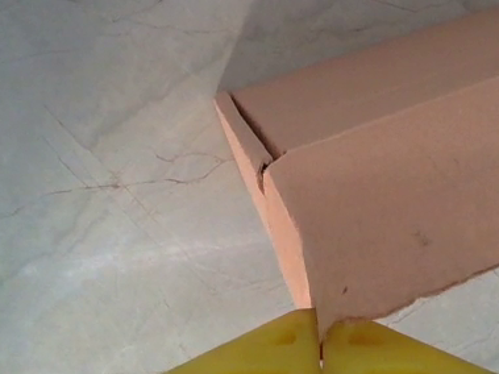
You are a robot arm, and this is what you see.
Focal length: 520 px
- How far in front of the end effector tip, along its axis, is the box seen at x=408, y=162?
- 18mm in the pointing direction.
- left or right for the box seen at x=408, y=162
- Easy: right.
